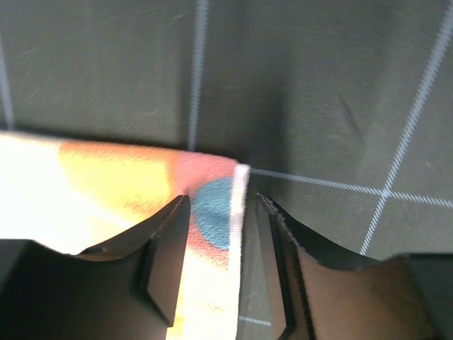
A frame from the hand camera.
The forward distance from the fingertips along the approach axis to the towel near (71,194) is 1.0 centimeters.
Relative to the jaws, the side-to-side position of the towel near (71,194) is 8.8 centimeters left.
